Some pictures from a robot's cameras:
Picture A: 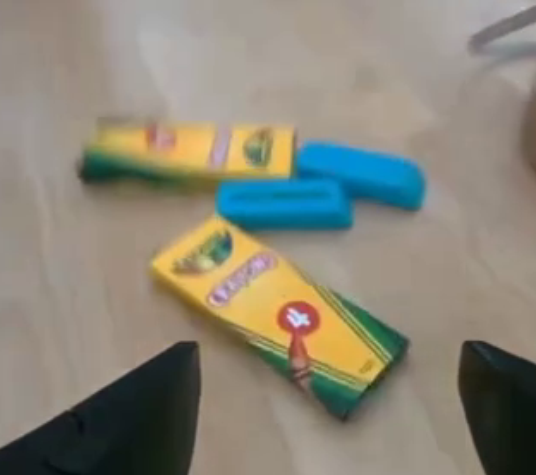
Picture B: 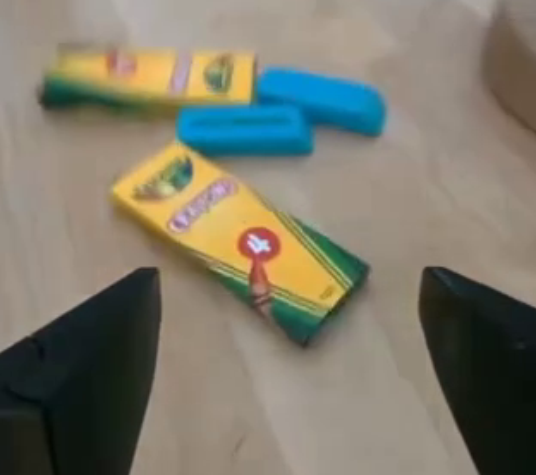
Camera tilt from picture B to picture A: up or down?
Up.
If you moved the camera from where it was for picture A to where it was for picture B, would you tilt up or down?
Down.
